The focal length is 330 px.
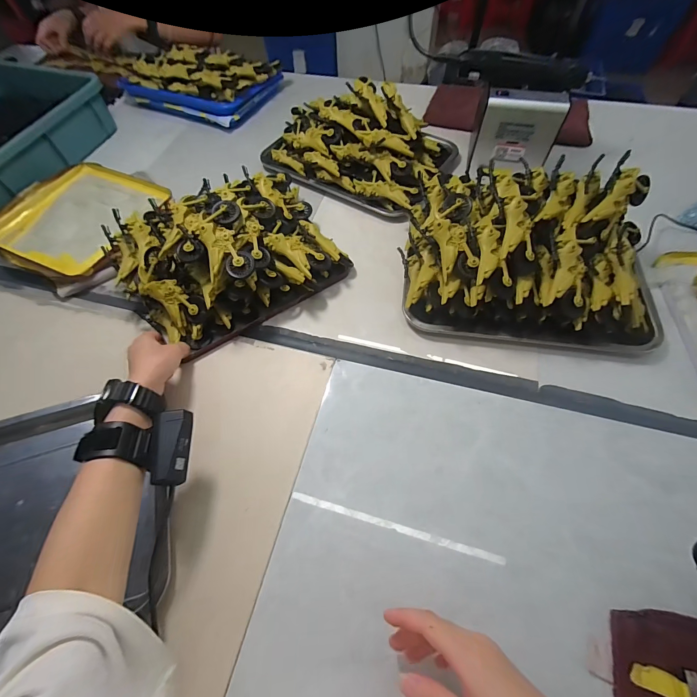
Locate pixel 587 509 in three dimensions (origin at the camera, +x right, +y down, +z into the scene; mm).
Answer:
(269, 181, 373)

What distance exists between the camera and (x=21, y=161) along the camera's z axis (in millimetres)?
615

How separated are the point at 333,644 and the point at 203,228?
0.483m

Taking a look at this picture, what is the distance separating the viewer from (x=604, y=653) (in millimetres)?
309

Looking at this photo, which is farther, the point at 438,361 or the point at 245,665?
the point at 438,361

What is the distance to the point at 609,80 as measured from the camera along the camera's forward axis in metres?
1.730

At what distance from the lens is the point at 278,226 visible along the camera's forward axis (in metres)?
0.493

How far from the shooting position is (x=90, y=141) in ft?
2.323

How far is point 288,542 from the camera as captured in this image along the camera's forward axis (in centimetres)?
36.4

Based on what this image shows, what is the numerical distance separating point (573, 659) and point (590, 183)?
53.5 cm

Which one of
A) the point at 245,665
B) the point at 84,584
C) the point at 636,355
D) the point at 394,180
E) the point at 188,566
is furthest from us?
the point at 394,180

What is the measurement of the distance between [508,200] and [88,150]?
0.845m

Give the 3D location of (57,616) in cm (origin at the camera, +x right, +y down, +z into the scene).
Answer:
(-19.2, 17.6, 21.9)

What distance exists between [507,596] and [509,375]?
0.818 ft

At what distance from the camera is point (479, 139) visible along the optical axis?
1.874 feet

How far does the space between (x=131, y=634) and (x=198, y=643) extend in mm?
106

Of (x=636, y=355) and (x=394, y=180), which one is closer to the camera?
(x=636, y=355)

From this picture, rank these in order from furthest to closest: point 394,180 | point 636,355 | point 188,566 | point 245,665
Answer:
point 394,180 → point 636,355 → point 188,566 → point 245,665

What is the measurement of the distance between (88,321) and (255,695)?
527 mm

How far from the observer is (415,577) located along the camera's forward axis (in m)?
0.344

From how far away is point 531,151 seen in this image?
563 mm

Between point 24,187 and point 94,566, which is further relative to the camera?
point 24,187

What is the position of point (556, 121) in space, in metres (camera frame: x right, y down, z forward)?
(0.325, -0.355, 0.520)
